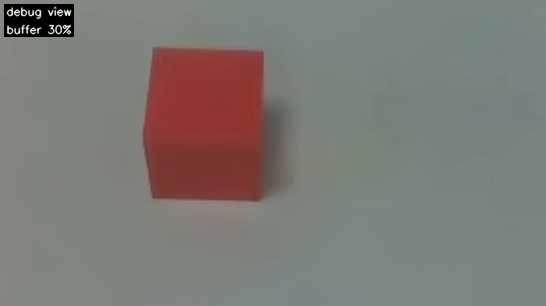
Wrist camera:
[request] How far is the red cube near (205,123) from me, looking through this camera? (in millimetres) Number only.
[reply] 387
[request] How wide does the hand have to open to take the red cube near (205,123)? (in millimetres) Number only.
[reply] 41
